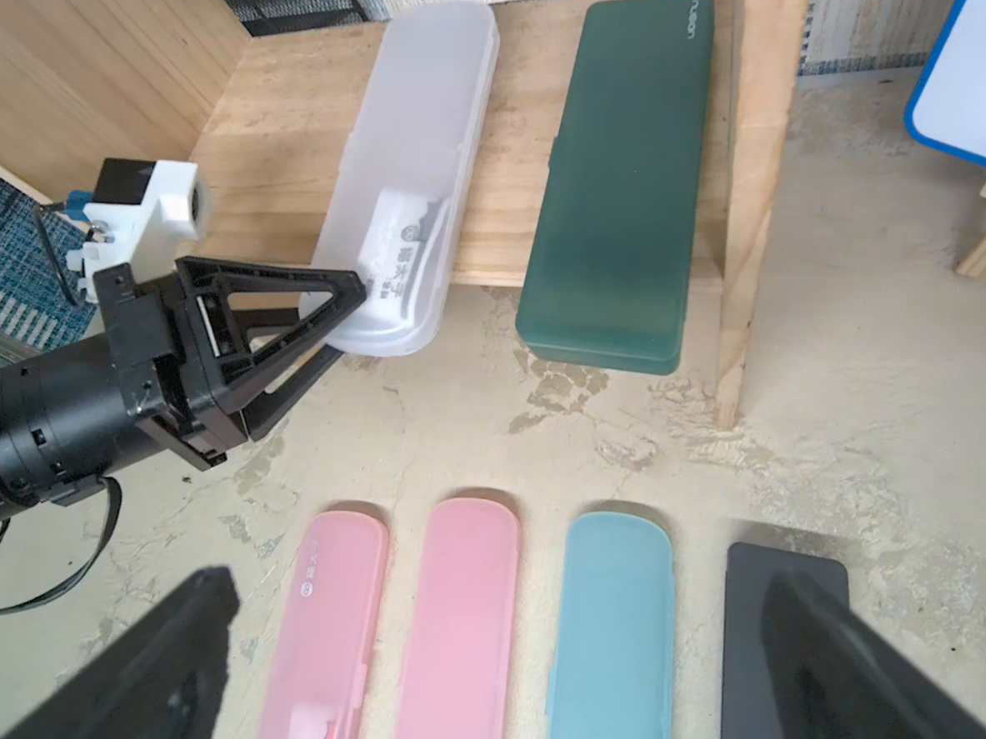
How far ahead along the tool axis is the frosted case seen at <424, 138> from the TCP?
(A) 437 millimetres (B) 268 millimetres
B
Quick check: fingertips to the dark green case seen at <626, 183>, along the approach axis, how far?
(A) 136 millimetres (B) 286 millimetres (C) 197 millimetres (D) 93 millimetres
C
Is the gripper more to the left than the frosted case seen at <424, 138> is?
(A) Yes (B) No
B
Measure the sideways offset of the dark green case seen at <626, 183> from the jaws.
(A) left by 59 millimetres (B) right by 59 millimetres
B
